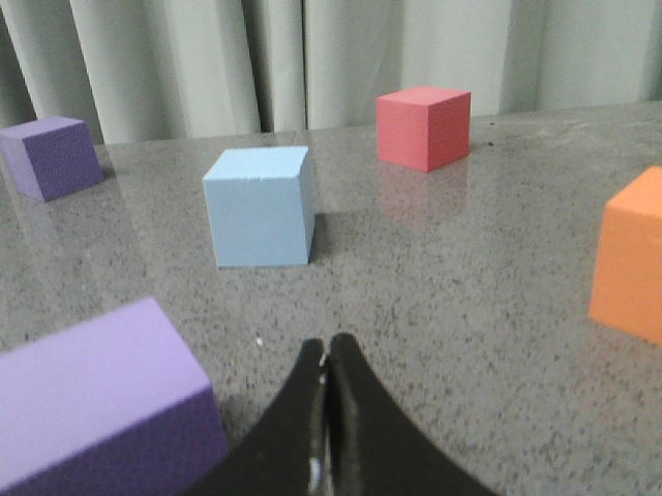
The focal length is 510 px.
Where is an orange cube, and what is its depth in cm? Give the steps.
Pixel: (626, 300)
Edges: (625, 188), (625, 331)
Size in the image = 331 - 188 = 143 px
Physical size ≈ 6.7 cm
Depth = focal length * physical size / size in the image = 510 * 6.7 / 143 = 23.9 cm
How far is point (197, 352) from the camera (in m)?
0.259
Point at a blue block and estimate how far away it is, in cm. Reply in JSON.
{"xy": [259, 188], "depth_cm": 30.6}
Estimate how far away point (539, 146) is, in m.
0.492
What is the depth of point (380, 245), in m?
0.344
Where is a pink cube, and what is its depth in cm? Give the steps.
Pixel: (421, 121)
Edges: (378, 129), (469, 129)
Size in the image = 469 - 378 = 91 px
Physical size ≈ 8.3 cm
Depth = focal length * physical size / size in the image = 510 * 8.3 / 91 = 46.5 cm
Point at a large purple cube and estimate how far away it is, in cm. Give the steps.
Pixel: (52, 160)
Edges: (37, 120), (62, 195)
Size in the image = sqrt((62 - 37)^2 + (195 - 120)^2) = 79 px
Physical size ≈ 7.6 cm
Depth = focal length * physical size / size in the image = 510 * 7.6 / 79 = 49.1 cm
